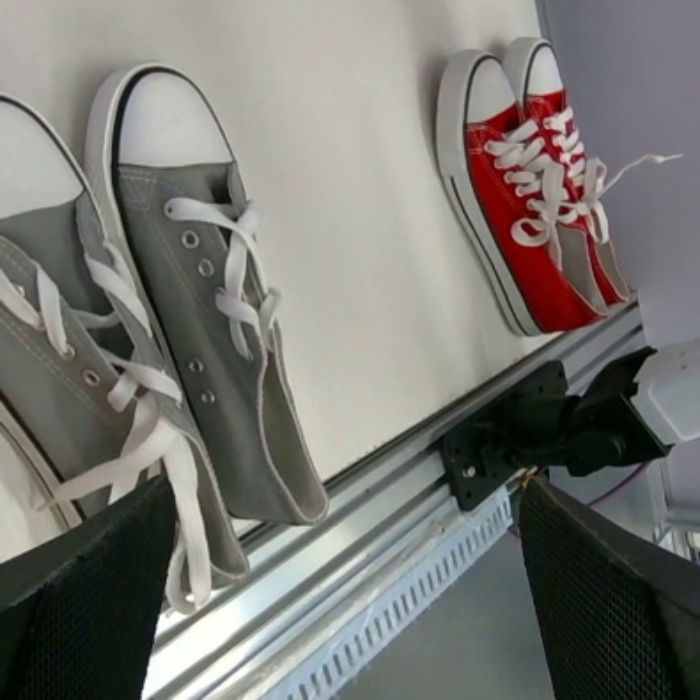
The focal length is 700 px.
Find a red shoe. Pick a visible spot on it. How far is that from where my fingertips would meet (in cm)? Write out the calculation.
Where the fingertips would meet: pixel (346, 494), depth: about 14.9 cm
Red shoe: pixel (507, 192), depth: about 57.2 cm
Ahead = object depth - fingertip depth = 57.2 - 14.9 = 42.3 cm
Right of the fingertips: about 12.4 cm
Down from the fingertips: about -19.7 cm
Straight-line distance = sqrt(ahead^2 + right^2 + down^2) = sqrt(42.3^2 + 12.4^2 + (-19.7)^2) = 48.3 cm
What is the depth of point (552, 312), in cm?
61.6
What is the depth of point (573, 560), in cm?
11.1
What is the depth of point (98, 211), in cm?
33.0
